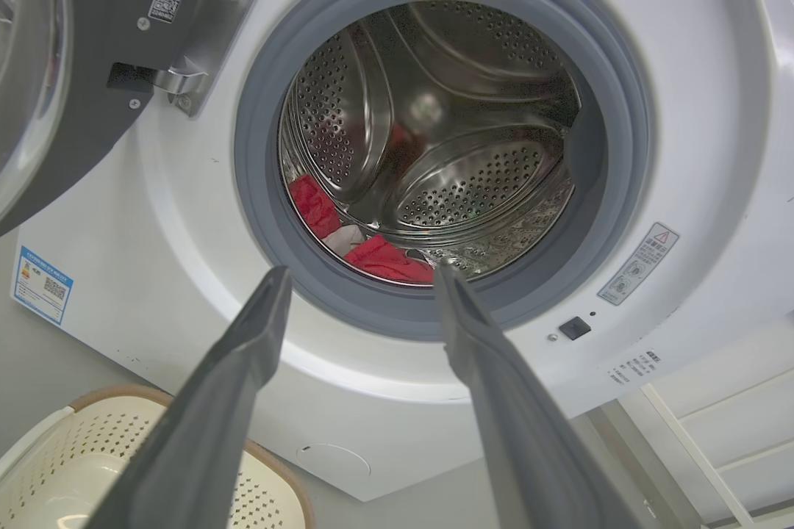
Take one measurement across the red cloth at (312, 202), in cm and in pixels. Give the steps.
True size ≈ 10.2 cm
Edges: (297, 179), (332, 232)
Size in pixels = √((332 − 297)² + (232 − 179)²) = 64 px
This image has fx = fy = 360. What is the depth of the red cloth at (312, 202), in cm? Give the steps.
Depth = focal length × true size ÷ size in pixels = 360 × 10.2 ÷ 64 = 57.4 cm
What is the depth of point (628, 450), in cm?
143.5
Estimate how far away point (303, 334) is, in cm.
42.3
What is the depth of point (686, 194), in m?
0.277
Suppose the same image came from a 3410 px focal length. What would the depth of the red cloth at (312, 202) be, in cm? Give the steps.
Depth = focal length × true size ÷ size in pixels = 3410 × 10.2 ÷ 64 = 543.5 cm
